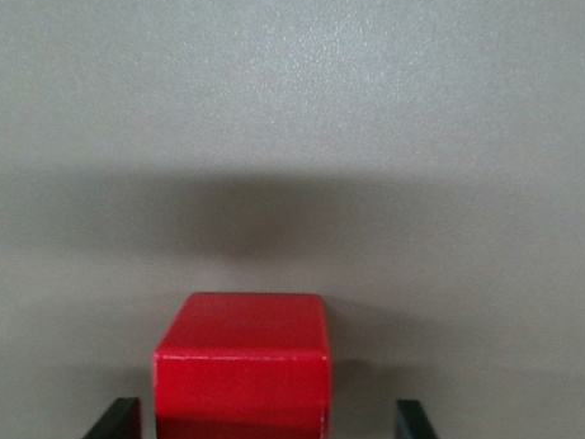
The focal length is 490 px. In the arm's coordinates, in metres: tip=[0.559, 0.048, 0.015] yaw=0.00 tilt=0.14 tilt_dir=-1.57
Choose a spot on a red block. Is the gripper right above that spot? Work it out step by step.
Red block: pixel (243, 415)
Going straight down, the gripper lands at: (268, 416)
Offset right in the picture: about -0.005 m
Offset up in the picture: about 0.015 m
Picture right, in the arm's axes = (cos(yaw), sin(yaw)) = (cos(0.00), sin(0.00)) = (1.000, 0.000)
Picture up, in the arm's axes = (-sin(yaw), cos(yaw)) = (0.000, 1.000)
Move = offset right * picture right + offset up * picture up = -0.005 * (1.000, 0.000) + 0.015 * (0.000, 1.000) = (-0.005, 0.015) m
Goal = tip + move = (0.559, 0.048) + (-0.005, 0.015) = (0.554, 0.063) m
Length of the move = sqrt((-0.005)^2 + 0.015^2) = 0.016 m
Lined up (within 0.02 m)? 0.016 < 0.02, so yes
